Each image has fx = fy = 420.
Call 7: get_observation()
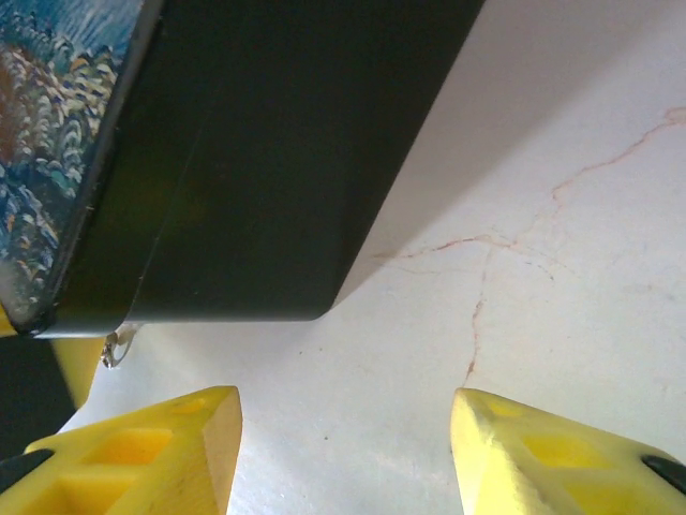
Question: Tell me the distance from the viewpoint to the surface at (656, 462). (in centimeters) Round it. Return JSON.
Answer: {"estimate_cm": 6}

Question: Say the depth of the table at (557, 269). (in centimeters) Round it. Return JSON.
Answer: {"estimate_cm": 10}

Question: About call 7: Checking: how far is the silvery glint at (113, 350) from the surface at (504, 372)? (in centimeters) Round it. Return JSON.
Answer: {"estimate_cm": 20}

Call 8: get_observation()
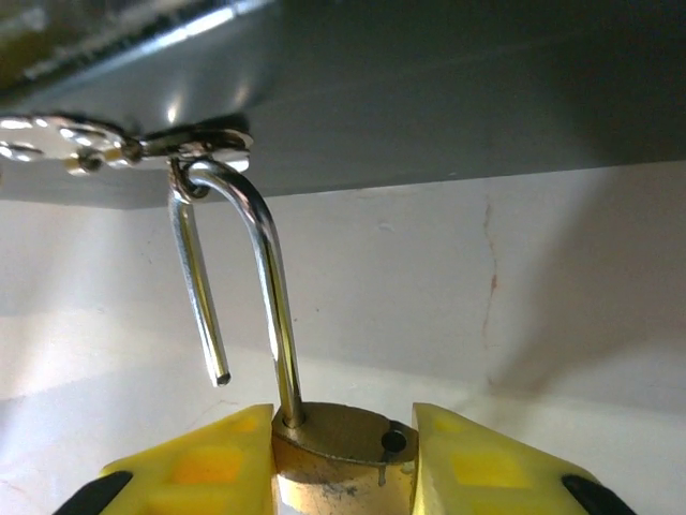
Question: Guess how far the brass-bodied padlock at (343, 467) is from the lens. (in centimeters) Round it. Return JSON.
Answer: {"estimate_cm": 7}

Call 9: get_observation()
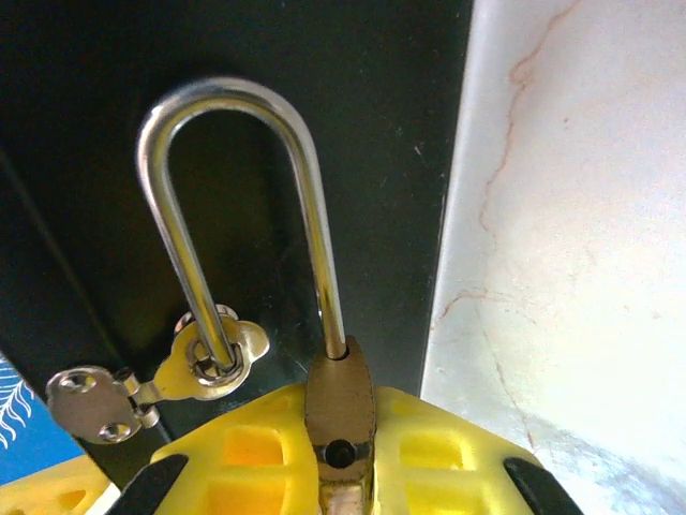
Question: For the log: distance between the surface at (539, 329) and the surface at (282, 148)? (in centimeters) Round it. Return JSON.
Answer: {"estimate_cm": 6}

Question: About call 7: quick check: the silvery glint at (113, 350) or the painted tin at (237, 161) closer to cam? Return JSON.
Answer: {"estimate": "painted tin"}

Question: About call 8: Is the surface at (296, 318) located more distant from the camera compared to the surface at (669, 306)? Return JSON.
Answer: {"estimate": true}

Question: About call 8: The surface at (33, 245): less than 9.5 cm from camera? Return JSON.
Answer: {"estimate": false}

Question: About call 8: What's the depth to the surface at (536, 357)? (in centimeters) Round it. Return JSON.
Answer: {"estimate_cm": 9}

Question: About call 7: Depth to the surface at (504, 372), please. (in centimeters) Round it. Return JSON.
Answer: {"estimate_cm": 11}

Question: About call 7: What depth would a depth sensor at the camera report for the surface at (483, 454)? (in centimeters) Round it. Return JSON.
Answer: {"estimate_cm": 7}

